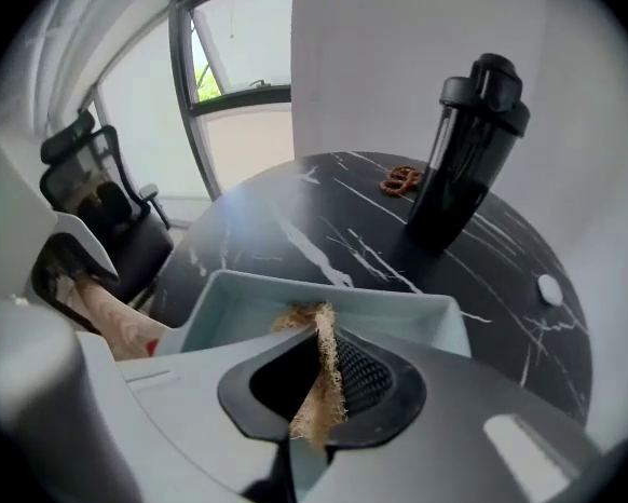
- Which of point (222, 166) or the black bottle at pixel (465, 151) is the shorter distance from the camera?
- The black bottle at pixel (465, 151)
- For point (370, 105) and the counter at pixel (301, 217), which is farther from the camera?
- Point (370, 105)
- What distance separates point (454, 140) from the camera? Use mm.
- About 103 mm
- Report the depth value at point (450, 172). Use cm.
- About 12.2 cm
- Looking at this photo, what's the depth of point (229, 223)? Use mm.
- About 229 mm
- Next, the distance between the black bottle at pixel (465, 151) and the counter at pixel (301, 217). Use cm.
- About 20.8 cm
